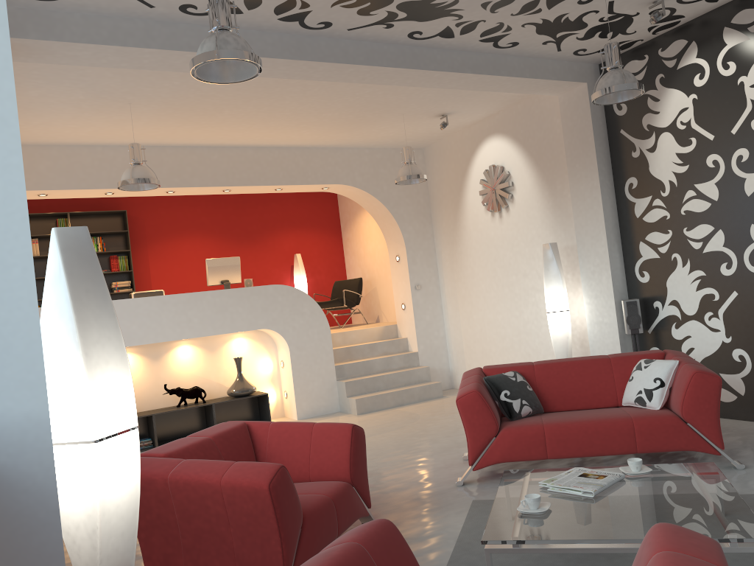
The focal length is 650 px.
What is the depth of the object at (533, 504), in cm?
319.7
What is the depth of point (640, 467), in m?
3.567
